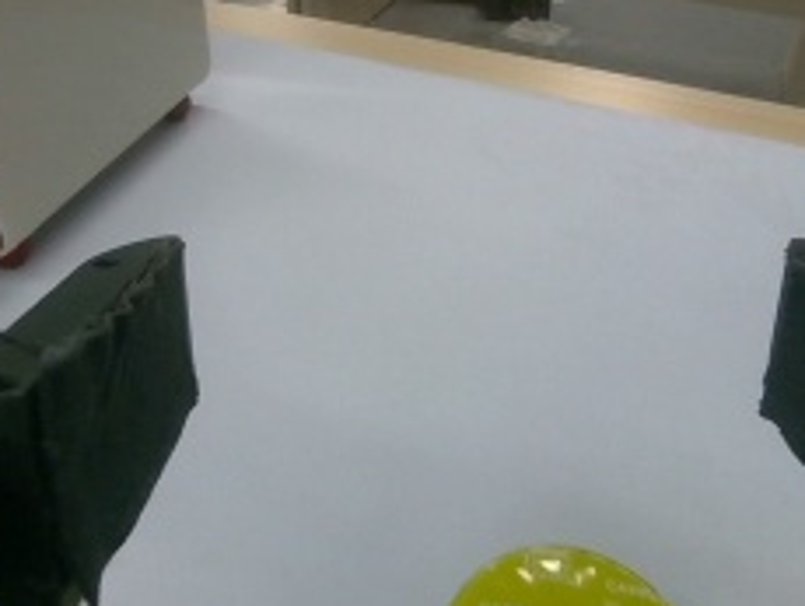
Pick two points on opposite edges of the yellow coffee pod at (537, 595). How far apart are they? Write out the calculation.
Physical size ≈ 4.4 cm
Opposite edges: (456, 595), (663, 595)
Size in pixels = 663 − 456 = 207 px
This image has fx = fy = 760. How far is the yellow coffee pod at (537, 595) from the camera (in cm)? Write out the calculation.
Depth = focal length × physical size ÷ size in pixels = 760 × 4.4 ÷ 207 = 16.2 cm
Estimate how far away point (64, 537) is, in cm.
6.6
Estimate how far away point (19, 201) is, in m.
0.27
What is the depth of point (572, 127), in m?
0.39
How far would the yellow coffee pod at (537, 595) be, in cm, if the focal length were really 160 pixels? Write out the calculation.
Depth = focal length × physical size ÷ size in pixels = 160 × 4.4 ÷ 207 = 3.4 cm
